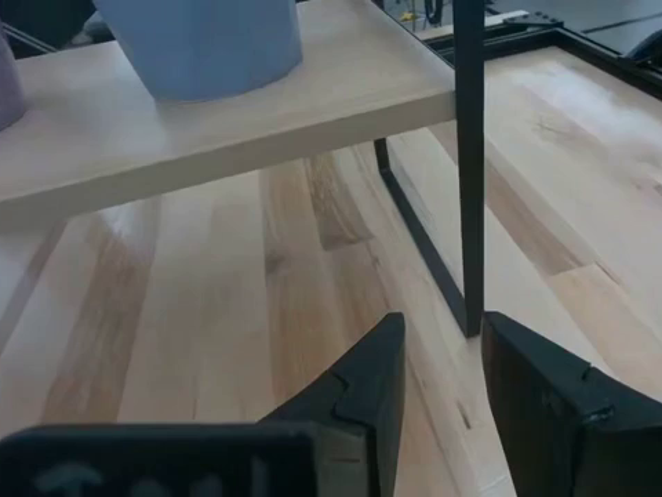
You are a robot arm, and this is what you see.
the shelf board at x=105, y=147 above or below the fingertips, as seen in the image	Above
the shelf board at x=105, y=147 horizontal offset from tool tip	Left 5 inches
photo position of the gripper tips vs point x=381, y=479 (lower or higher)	Higher
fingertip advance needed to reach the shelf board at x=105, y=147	3 inches
